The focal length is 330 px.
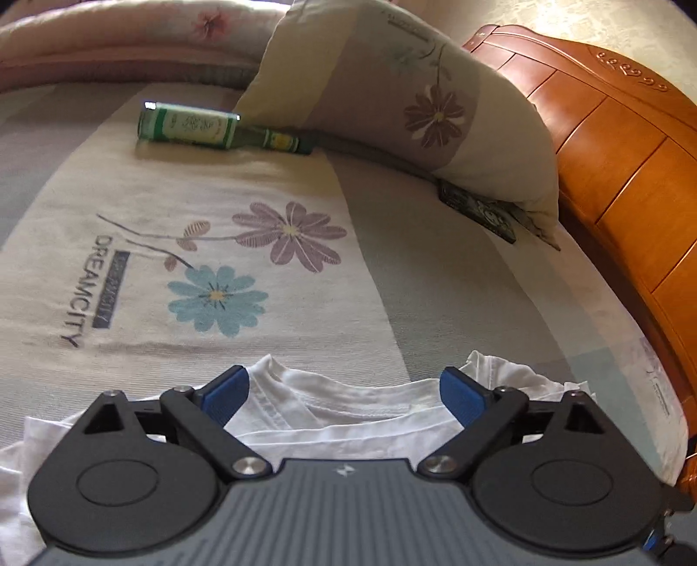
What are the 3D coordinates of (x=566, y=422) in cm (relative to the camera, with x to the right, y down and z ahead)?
(6.2, 3.6, 7.0)

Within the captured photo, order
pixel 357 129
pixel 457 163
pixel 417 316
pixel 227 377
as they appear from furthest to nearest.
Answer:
pixel 457 163, pixel 357 129, pixel 417 316, pixel 227 377

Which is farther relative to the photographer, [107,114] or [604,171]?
[604,171]

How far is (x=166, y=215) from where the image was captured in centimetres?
26.1

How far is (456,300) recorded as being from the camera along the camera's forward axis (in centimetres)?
32.5

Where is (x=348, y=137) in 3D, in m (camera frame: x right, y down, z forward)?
(0.006, -0.242, 0.464)

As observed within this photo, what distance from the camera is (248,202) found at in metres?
0.316

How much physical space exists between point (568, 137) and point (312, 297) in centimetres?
104.0

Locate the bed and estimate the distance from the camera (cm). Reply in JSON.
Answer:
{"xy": [435, 270], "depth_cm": 34.7}

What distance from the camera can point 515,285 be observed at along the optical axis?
1.321 feet

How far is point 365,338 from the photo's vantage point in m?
0.250

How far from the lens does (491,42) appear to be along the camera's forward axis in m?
1.100

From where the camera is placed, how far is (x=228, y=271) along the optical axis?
24.7 cm

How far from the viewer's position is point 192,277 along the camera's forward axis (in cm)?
22.9

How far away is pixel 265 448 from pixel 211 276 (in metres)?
0.140

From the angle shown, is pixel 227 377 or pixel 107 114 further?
pixel 107 114

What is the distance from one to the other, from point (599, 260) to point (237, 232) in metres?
0.884

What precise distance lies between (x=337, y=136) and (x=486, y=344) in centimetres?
36.8
